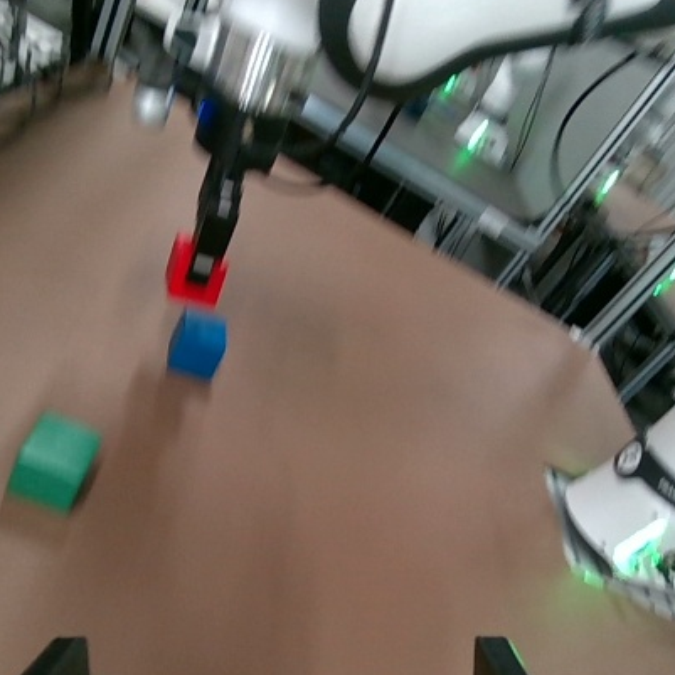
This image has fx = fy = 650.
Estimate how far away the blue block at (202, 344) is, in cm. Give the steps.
Physical size: about 5.9 cm
Edges: (171, 336), (225, 351)
Size in pixels = sqrt((225 - 171)^2 + (351 - 336)^2) = 56 px
Depth = focal length * physical size / size in pixels = 650 * 5.9 / 56 = 68.5 cm
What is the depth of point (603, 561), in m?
0.874
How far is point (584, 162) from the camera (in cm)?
201.4
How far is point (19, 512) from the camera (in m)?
0.499
